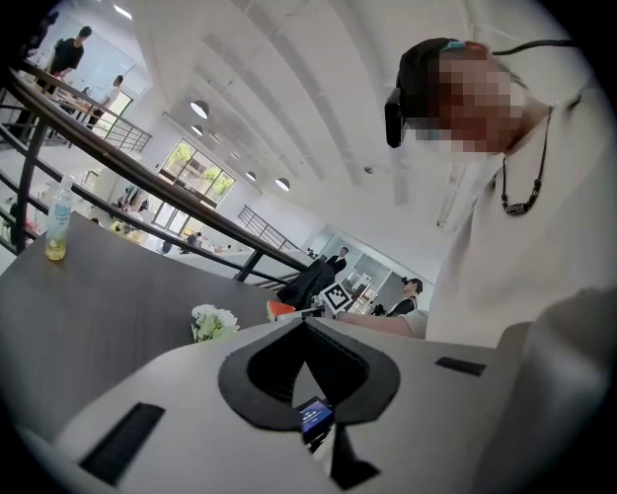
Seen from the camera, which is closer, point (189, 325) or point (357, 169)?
point (189, 325)

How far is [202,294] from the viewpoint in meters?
0.511

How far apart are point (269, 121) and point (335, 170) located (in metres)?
2.402

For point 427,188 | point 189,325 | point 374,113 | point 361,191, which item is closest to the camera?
point 189,325

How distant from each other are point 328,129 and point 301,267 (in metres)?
3.202

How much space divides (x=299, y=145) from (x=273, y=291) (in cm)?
433.0

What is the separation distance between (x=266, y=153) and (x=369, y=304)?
640.4cm

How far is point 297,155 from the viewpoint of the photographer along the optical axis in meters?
4.371

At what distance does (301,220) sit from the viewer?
5206 mm

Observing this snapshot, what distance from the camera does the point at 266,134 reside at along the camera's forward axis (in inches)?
159.47

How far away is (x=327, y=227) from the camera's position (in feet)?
16.802

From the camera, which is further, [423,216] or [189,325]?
[423,216]

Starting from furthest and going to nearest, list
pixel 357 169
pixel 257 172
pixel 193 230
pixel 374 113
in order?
pixel 257 172
pixel 193 230
pixel 357 169
pixel 374 113

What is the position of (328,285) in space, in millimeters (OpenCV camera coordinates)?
(180, 348, 1337)

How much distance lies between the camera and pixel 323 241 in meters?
5.063

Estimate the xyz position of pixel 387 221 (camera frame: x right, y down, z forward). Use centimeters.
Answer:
(204.3, -64.5, 358.5)

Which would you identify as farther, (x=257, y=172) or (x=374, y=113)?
(x=257, y=172)

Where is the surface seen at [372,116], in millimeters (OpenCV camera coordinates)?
(1145, -2295, 1999)

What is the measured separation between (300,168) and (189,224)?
5.083 m

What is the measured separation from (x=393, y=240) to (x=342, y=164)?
2.431 metres

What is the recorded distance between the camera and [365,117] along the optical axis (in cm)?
210.4

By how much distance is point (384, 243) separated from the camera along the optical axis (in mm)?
3461

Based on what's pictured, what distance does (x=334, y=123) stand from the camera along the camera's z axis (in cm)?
269.2
